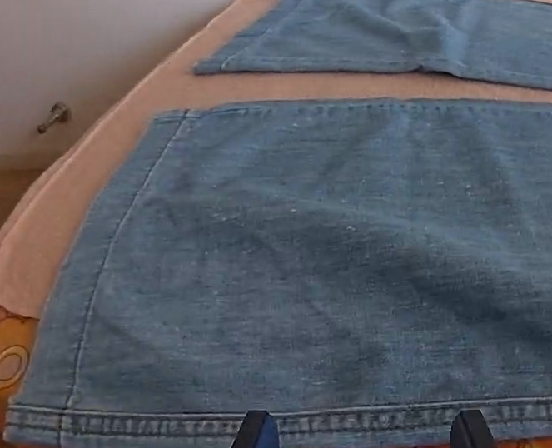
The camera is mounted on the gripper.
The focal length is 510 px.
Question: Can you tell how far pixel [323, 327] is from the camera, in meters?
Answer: Approximately 0.182 m.

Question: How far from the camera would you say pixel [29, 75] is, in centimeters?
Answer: Approximately 91.6 cm.

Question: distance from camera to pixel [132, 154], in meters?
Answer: Approximately 0.312 m.

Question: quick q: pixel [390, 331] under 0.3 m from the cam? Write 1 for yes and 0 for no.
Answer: 1

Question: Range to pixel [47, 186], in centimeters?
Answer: Approximately 31.4 cm.

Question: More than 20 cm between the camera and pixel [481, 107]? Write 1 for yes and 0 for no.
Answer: 1

